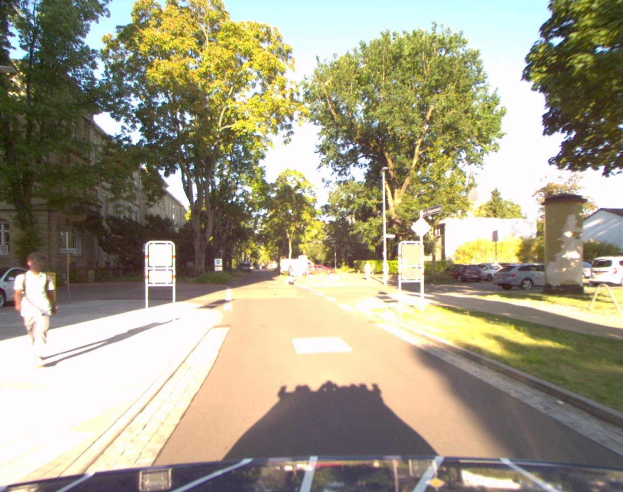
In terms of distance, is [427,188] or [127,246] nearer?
[127,246]

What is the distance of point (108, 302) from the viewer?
17530mm

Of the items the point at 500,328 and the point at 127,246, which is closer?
the point at 500,328

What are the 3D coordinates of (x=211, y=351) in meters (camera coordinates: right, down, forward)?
(-2.03, 2.16, 7.45)

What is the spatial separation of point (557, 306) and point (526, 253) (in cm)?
2764

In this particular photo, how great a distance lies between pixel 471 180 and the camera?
115 ft

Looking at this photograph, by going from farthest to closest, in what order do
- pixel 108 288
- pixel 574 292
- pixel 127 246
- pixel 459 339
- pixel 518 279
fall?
pixel 127 246 → pixel 108 288 → pixel 518 279 → pixel 574 292 → pixel 459 339

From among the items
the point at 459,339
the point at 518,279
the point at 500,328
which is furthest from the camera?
the point at 518,279

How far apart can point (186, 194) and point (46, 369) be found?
27.7 m

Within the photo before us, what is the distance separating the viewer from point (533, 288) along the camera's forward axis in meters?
19.7

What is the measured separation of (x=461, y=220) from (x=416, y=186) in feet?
26.8

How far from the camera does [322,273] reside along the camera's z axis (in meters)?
33.3

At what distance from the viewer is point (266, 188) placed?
133 feet

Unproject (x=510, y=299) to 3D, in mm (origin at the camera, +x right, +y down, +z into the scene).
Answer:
(7870, 2156, 14517)

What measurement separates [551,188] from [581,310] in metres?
59.4

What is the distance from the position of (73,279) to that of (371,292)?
25.2 meters

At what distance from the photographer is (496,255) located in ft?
119

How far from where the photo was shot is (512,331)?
8.44m

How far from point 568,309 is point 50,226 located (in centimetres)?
3398

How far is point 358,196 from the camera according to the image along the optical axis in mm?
42406

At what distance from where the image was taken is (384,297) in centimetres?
1793

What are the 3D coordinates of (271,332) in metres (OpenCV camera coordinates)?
(-1.01, 2.22, 9.42)

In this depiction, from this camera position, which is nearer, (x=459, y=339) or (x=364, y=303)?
(x=459, y=339)
